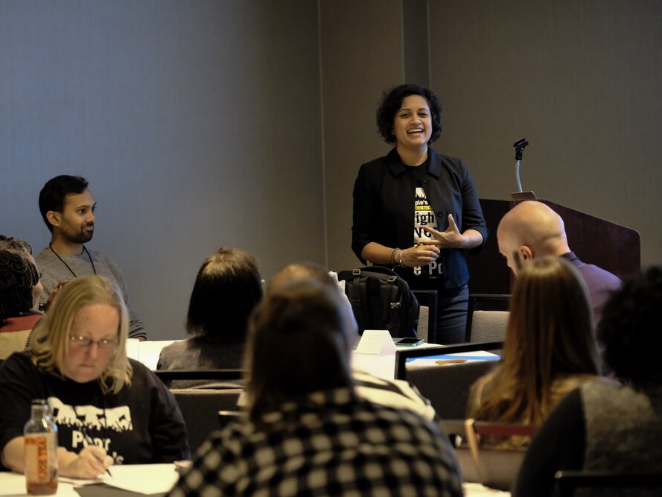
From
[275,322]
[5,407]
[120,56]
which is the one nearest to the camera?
[275,322]

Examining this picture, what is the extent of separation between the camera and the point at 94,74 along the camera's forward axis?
12.6 meters

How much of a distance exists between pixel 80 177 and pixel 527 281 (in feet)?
24.6

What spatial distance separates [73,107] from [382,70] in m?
3.61

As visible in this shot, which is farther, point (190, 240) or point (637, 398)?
point (190, 240)

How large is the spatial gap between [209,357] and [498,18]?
9417mm

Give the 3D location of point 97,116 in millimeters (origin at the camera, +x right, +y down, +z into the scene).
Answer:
(-1549, -873, 12572)

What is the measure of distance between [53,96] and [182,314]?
2.49 meters

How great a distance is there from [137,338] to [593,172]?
507 centimetres

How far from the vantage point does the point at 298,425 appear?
110 inches

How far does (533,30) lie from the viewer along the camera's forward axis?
48.4ft

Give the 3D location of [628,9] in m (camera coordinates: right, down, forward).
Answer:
(2.21, -1.77, 14.03)

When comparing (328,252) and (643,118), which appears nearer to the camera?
(643,118)

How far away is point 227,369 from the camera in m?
5.82

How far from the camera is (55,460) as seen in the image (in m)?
4.21

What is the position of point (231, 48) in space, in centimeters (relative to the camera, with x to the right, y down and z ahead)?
(-77, -153, 1454)

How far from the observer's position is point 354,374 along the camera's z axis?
3.95 metres

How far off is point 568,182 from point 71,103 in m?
4.14

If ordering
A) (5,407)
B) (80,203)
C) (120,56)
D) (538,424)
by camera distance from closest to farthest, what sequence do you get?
(538,424), (5,407), (80,203), (120,56)

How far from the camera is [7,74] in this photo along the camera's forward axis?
1147 centimetres

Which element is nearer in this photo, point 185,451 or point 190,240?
point 185,451

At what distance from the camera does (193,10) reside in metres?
14.0

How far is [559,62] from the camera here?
14522 mm
